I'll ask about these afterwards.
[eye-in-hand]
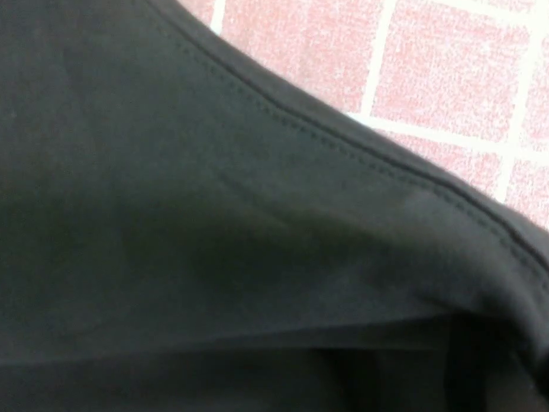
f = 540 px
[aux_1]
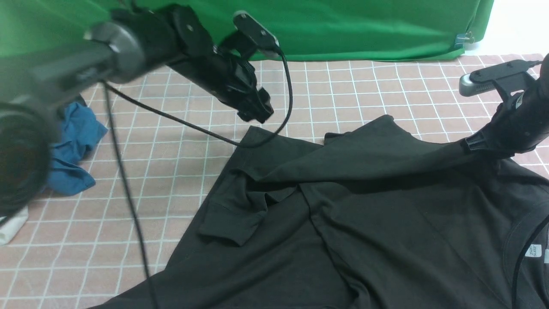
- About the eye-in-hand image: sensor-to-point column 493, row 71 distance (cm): 16
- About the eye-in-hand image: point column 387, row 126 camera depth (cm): 16
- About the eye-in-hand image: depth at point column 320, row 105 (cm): 15
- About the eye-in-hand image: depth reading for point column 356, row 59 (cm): 16
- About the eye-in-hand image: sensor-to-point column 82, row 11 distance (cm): 15
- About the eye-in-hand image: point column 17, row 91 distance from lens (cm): 15
